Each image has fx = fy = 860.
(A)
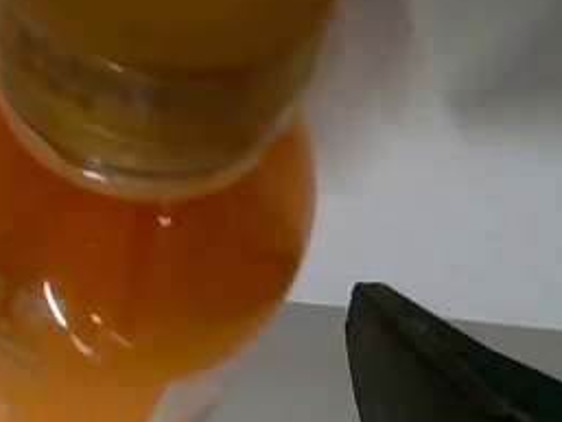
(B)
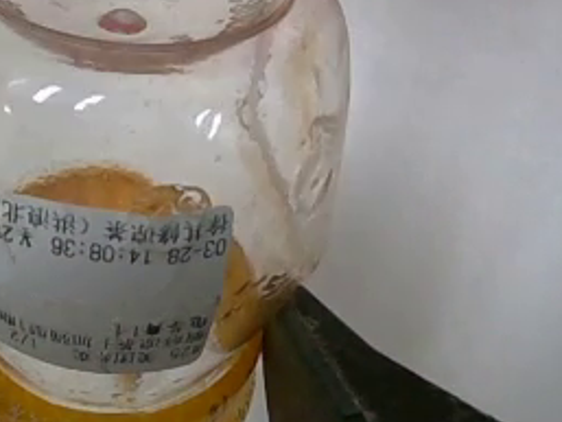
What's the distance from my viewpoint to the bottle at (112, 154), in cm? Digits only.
10.6
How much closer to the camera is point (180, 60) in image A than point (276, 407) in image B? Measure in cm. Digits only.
4.7
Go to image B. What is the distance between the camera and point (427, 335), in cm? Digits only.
33.7
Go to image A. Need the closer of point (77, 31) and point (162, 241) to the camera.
point (77, 31)
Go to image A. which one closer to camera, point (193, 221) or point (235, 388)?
point (193, 221)
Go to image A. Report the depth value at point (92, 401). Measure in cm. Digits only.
12.6
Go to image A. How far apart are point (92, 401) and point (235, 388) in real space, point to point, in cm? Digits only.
30.3
